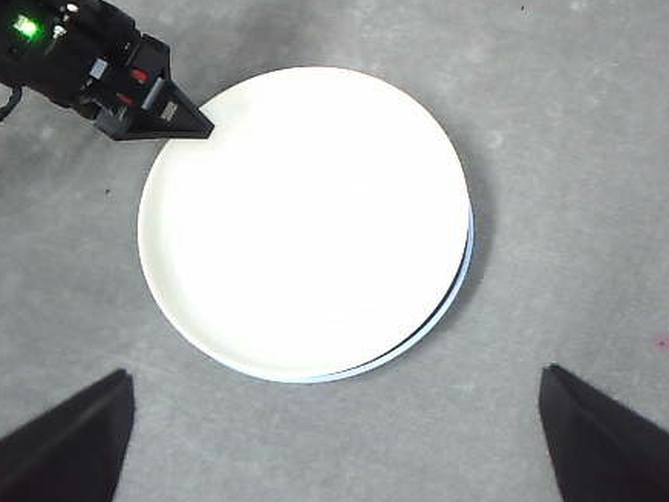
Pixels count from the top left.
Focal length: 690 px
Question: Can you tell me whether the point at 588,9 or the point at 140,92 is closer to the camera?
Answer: The point at 140,92.

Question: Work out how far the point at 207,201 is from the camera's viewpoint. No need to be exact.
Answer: 465 mm.

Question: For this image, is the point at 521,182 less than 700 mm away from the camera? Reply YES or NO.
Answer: YES.

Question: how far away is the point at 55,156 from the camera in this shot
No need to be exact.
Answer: 508 mm.

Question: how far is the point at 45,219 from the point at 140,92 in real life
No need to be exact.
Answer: 130 mm.

